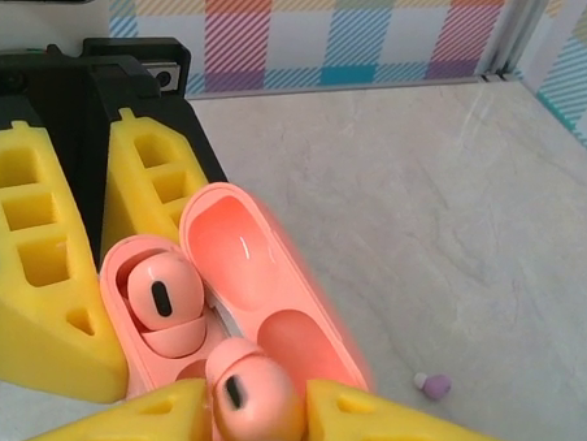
[INFO] lateral correction for the lilac earbud @ (435, 387): right
[INFO] the lilac earbud @ (435, 387) z-depth (centimetres): 39.1
